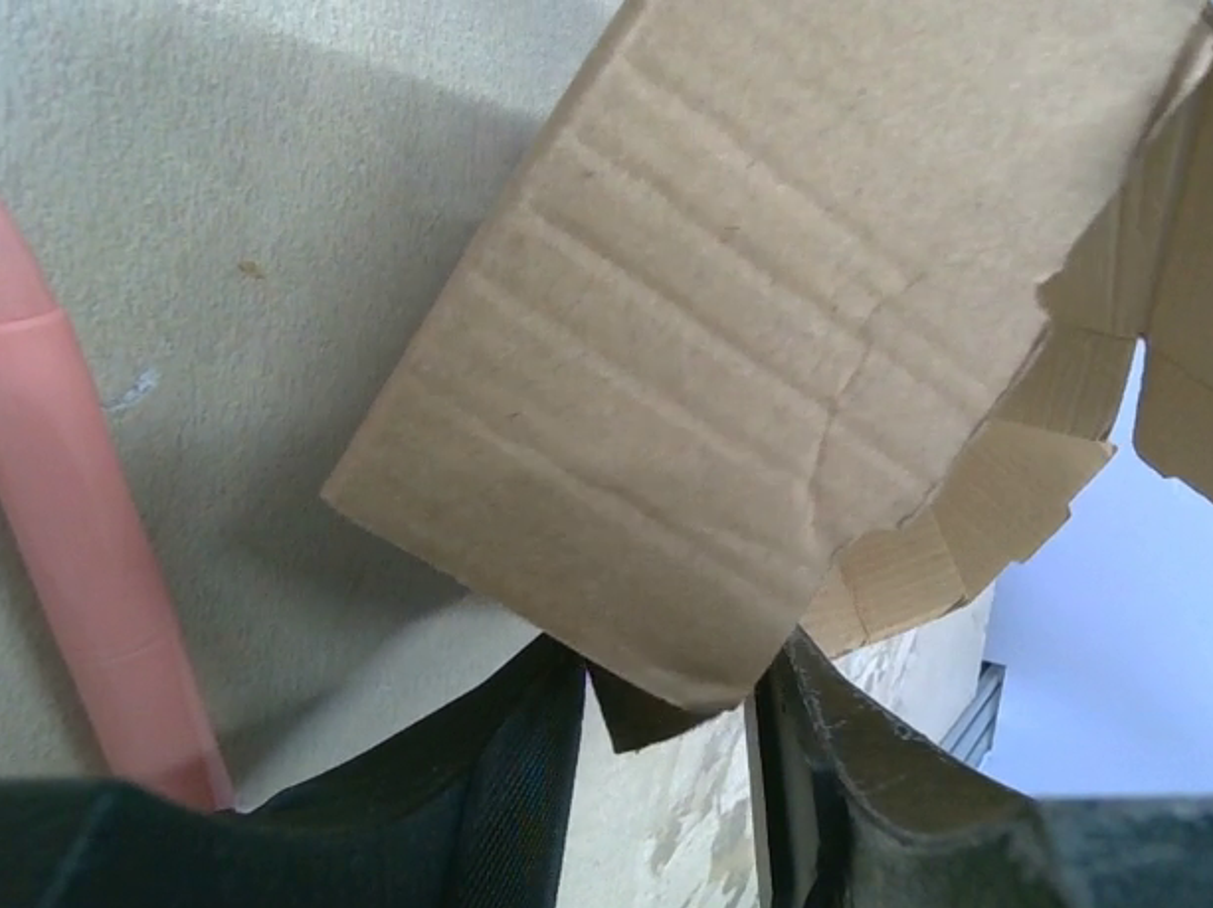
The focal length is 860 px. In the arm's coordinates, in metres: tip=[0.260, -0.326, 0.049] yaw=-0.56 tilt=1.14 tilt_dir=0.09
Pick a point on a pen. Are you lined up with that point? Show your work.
Pen: pixel (18, 370)
Going straight down, the gripper lands at: (505, 576)
Offset right in the image ~ -0.077 m
Offset up in the image ~ 0.050 m
Image right, in the arm's axes = (cos(yaw), sin(yaw)) = (cos(-0.56), sin(-0.56)) = (0.847, -0.531)
Image up, in the arm's axes = (-sin(yaw), cos(yaw)) = (0.531, 0.847)
Move = offset right * image right + offset up * image up = -0.077 * (0.847, -0.531) + 0.050 * (0.531, 0.847) = (-0.039, 0.083) m
New position = tip + move = (0.260, -0.326) + (-0.039, 0.083) = (0.221, -0.243) m
Distance to move = sqrt((-0.039)**2 + 0.083**2) = 0.092 m
Lined up (within 0.02 m)? 0.092 >= 0.02, so no
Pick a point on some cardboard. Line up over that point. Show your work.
Cardboard: pixel (752, 396)
Going straight down, the gripper lands at: (505, 576)
Offset right in the image ~ -0.036 m (as if seen from straight overhead; perspective puts the point's pixel right of the landing spot)
Offset up in the image ~ 0.047 m
Image right, in the arm's axes = (cos(yaw), sin(yaw)) = (cos(-0.56), sin(-0.56)) = (0.847, -0.531)
Image up, in the arm's axes = (-sin(yaw), cos(yaw)) = (0.531, 0.847)
Move = offset right * image right + offset up * image up = -0.036 * (0.847, -0.531) + 0.047 * (0.531, 0.847) = (-0.006, 0.059) m
New position = tip + move = (0.260, -0.326) + (-0.006, 0.059) = (0.254, -0.267) m
Distance to move = sqrt((-0.006)**2 + 0.059**2) = 0.059 m
Lined up already (within 0.02 m)? 0.059 >= 0.02, so no
